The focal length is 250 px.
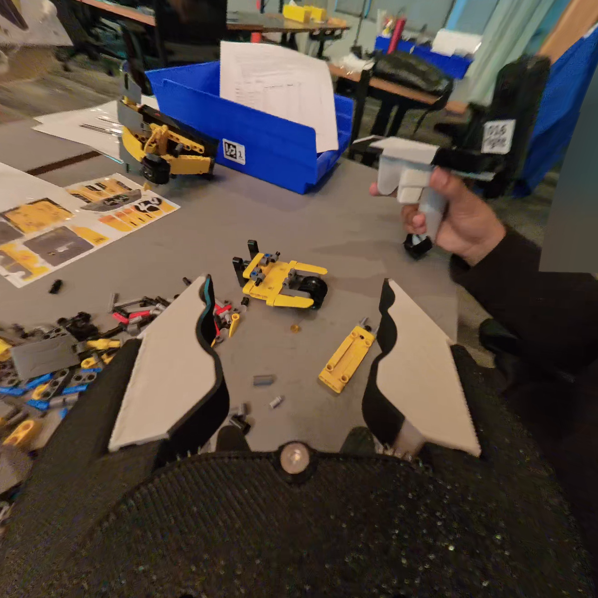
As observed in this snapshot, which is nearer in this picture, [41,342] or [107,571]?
[107,571]

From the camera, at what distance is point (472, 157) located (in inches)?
9.75

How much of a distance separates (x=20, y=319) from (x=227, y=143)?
0.36 metres

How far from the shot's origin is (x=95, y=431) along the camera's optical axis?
6.0 cm

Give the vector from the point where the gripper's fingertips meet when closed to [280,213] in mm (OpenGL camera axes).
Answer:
(-29, 116, -231)

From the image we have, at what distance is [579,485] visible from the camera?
0.575ft

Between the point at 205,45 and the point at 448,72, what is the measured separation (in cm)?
164.9

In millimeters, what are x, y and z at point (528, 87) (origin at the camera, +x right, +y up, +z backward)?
(223, 205, -244)

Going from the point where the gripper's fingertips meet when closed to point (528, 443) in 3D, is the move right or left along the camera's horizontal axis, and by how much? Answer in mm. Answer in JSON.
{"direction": "right", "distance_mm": 54}

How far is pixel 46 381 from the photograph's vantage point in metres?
0.19

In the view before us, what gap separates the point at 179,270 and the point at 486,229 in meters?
0.36

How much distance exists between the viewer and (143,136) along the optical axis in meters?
0.34

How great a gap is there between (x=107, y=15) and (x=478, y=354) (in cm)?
295.8

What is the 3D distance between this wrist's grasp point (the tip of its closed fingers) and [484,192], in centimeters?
30.8

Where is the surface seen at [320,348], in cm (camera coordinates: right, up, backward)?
(2.1, -4.9, -24.8)

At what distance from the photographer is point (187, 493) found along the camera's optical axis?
0.154ft

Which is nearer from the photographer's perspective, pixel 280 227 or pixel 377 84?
pixel 280 227

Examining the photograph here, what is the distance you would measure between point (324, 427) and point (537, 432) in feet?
0.61

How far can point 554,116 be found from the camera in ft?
4.01

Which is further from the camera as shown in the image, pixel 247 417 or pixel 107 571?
pixel 247 417

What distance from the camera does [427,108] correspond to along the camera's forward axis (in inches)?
49.33

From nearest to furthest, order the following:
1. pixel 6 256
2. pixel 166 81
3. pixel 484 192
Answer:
pixel 6 256, pixel 484 192, pixel 166 81

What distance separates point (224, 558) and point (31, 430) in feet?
0.69

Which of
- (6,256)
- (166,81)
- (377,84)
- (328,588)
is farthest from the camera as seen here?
(377,84)

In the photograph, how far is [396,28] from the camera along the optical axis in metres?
1.61

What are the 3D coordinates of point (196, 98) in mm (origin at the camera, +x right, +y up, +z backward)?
(-153, 299, -374)

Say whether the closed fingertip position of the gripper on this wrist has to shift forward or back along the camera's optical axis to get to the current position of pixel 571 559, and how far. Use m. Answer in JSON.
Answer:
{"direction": "back", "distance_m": 0.110}
